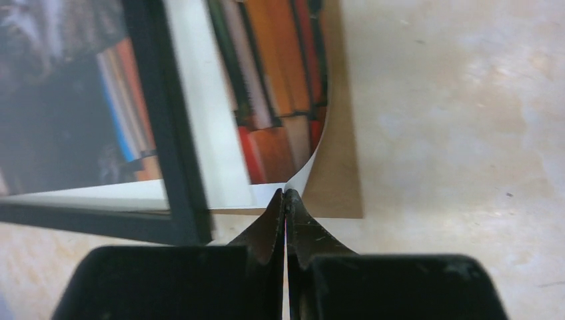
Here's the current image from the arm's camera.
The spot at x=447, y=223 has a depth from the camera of 14.8 centimetres.
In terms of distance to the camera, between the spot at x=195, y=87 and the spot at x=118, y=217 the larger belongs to the spot at x=118, y=217.
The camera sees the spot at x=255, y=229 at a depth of 9.5 centimetres.
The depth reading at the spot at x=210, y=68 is 17.6 centimetres.
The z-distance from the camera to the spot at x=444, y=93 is 13.2 centimetres.
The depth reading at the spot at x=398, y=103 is 14.1 centimetres.
